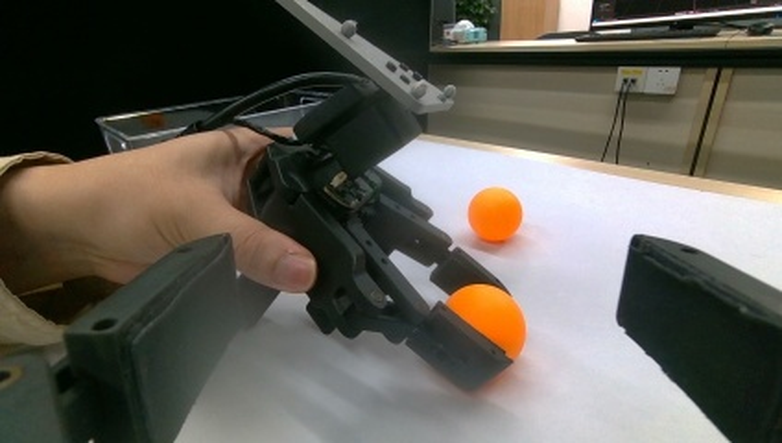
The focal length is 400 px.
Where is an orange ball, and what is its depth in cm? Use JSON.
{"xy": [482, 303], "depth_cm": 17.6}
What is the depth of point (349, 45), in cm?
14.7
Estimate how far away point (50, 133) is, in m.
0.603
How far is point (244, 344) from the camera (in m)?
0.218
